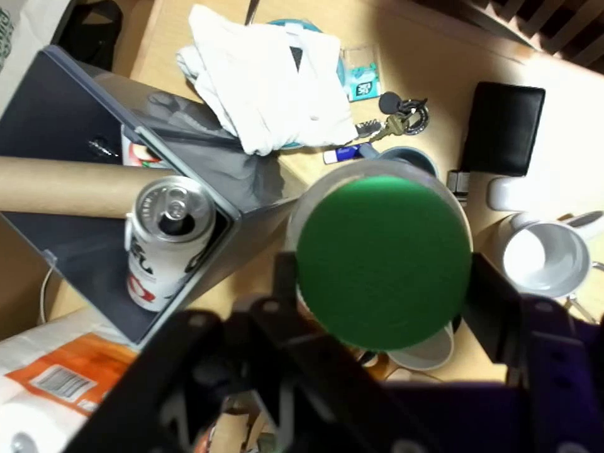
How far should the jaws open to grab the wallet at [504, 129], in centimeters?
8.1
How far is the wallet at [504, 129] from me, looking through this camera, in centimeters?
58.4
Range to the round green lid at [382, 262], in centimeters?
15.8
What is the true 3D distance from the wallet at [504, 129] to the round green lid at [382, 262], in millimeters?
507
